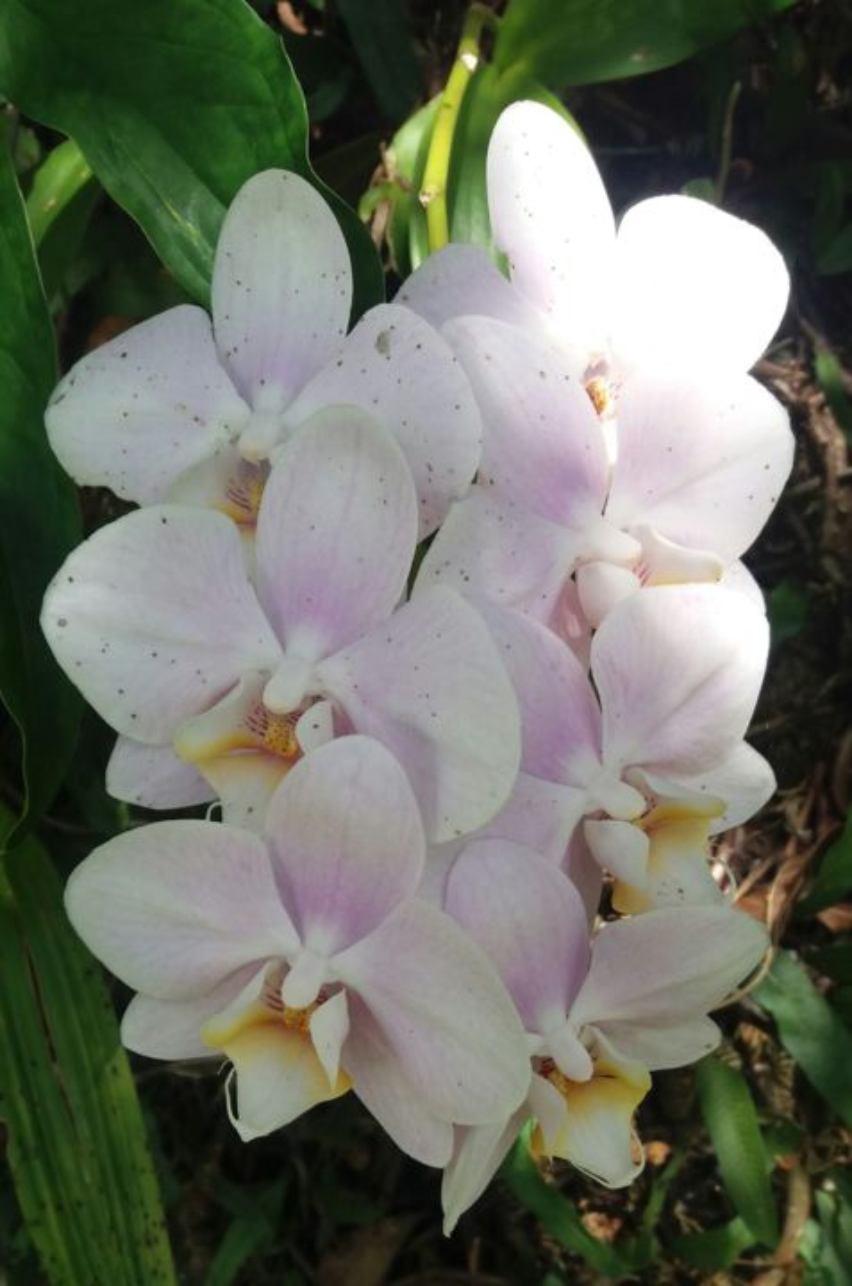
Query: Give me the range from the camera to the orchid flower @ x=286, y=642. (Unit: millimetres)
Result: 354 millimetres
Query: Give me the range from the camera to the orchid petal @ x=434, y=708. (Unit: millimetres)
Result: 336 millimetres
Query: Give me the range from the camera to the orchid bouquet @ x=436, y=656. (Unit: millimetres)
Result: 334 millimetres
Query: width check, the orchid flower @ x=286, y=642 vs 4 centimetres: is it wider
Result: yes
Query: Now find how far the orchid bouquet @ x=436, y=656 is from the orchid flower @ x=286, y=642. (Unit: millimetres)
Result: 34 millimetres
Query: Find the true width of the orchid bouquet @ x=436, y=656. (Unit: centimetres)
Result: 13.4 centimetres
